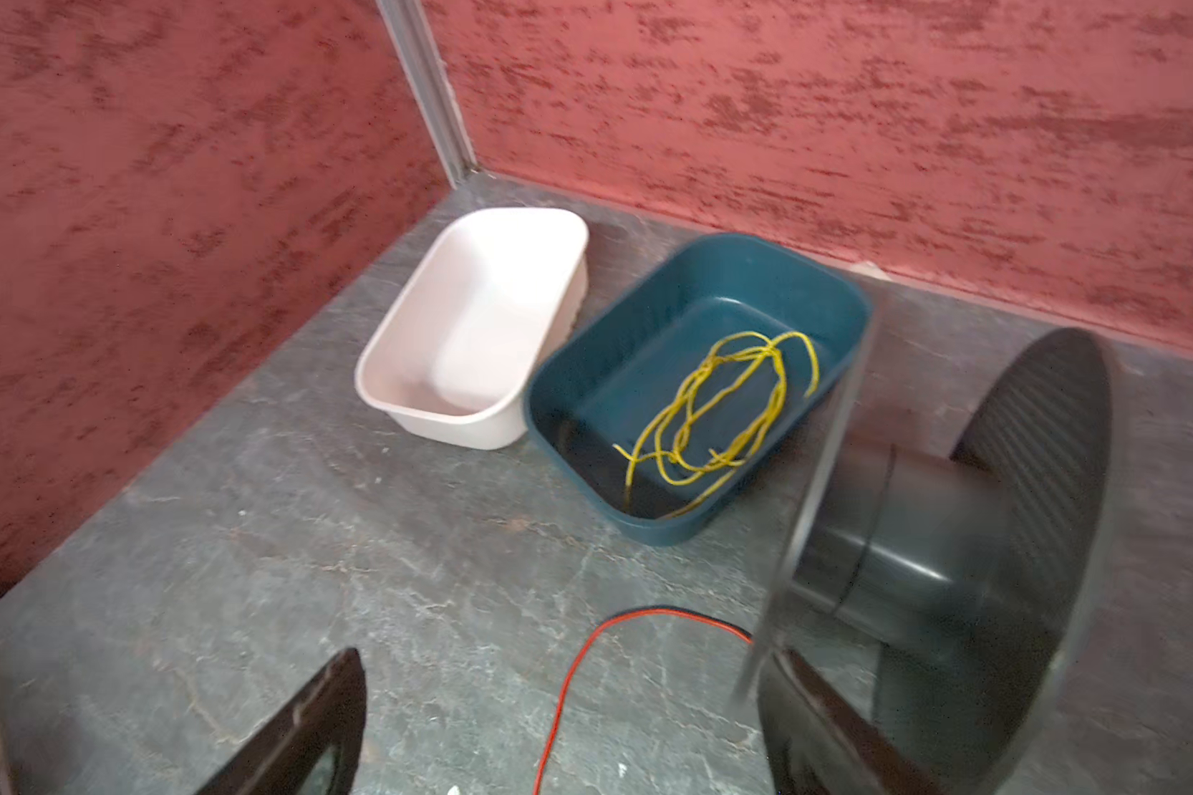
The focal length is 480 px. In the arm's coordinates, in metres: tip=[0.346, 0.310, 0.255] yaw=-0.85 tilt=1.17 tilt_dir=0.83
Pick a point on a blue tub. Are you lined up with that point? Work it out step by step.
Blue tub: at (732, 283)
Spot straight below the gripper: (657, 773)
Error right in the image ≈ 0.118 m
Error up in the image ≈ 0.329 m
Image right, in the arm's axes = (cos(yaw), sin(yaw)) = (cos(-0.85), sin(-0.85)) = (0.660, -0.751)
Image up, in the arm's axes = (-sin(yaw), cos(yaw)) = (0.751, 0.660)
Move = error right · image right + error up · image up = 0.118 · (0.660, -0.751) + 0.329 · (0.751, 0.660) = (0.325, 0.129) m
New position = tip + move = (0.346, 0.310) + (0.325, 0.129) = (0.671, 0.439) m
Distance to move = √(0.325² + 0.129²) = 0.350 m
Lined up (within 0.02 m)? 0.350 ≥ 0.02, so no
